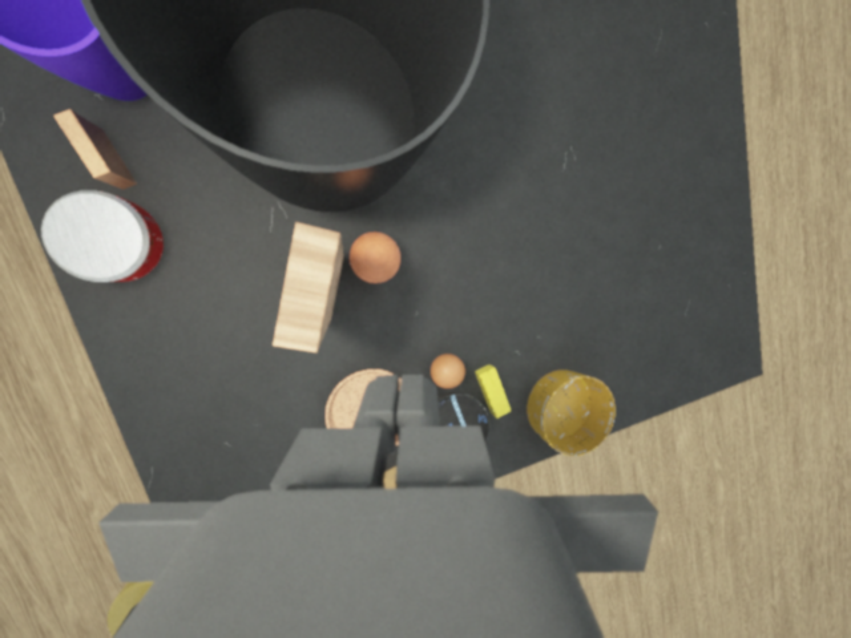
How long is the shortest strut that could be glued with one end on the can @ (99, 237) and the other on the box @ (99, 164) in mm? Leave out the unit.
10

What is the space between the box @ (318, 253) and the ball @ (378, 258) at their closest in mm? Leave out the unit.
7

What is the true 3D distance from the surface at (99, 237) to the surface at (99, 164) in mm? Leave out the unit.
65

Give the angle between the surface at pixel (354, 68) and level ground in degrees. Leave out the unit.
0

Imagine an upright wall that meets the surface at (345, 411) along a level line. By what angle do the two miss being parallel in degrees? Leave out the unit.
90

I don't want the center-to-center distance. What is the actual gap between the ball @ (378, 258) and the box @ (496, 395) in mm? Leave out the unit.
173

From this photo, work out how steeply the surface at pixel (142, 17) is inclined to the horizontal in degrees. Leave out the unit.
88

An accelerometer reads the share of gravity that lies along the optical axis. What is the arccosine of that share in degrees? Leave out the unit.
15

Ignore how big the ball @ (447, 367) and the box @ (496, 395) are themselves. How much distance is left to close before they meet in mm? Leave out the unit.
25

